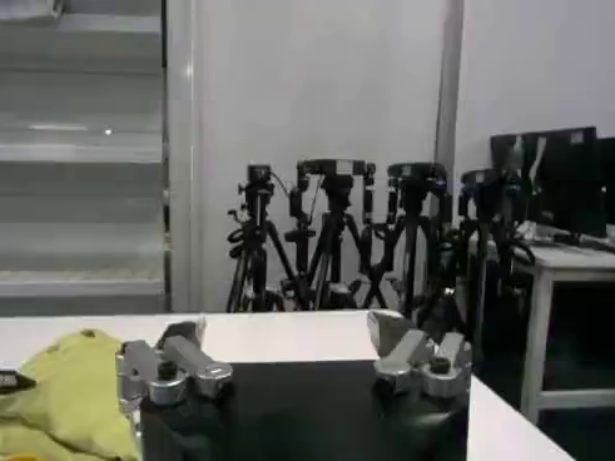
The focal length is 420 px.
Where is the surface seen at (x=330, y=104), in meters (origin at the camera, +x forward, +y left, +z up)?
(1.771, -0.092, 0.530)

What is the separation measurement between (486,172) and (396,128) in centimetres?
51.2

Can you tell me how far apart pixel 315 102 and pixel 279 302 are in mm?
896

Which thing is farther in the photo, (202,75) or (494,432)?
(202,75)

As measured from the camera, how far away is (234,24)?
1.649 metres

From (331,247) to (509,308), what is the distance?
616 millimetres

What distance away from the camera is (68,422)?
371 mm

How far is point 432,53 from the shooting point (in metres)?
1.836

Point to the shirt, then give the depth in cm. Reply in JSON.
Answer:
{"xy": [63, 390], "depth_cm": 42.1}

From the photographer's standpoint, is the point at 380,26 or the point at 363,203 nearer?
the point at 363,203

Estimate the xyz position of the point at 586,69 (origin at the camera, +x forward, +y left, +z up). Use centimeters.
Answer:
(197.4, -127.0, 73.2)

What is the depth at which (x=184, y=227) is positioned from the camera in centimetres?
157.0

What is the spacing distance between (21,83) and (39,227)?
0.504 meters

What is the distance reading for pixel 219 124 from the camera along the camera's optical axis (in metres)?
1.682

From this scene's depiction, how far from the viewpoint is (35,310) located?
4.540 feet

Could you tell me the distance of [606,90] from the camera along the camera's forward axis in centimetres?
200.5

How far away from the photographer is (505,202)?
1402 millimetres

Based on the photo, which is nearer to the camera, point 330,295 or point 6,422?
point 6,422
